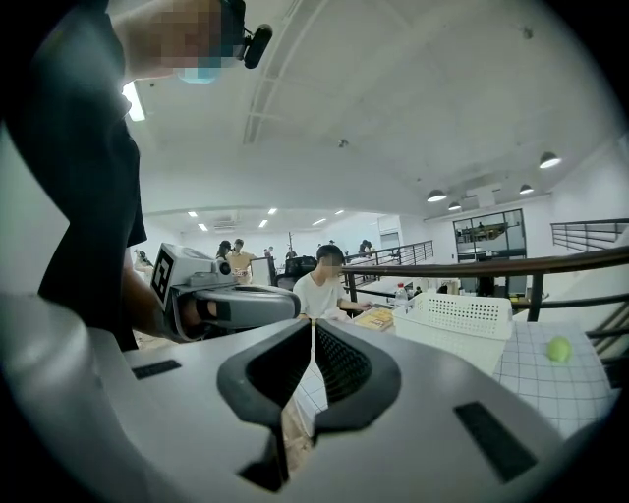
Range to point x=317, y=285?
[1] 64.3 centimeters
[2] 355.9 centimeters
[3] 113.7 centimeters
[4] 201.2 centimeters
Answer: 3
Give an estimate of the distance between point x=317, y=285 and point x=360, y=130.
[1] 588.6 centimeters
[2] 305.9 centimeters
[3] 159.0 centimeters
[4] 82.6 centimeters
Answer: 2
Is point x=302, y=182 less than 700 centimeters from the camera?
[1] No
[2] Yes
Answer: 2
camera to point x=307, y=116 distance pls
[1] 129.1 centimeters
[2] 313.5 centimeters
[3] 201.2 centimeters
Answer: 3
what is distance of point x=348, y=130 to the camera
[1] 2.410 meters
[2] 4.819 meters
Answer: 1
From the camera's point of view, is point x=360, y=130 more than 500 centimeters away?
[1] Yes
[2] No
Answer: 2
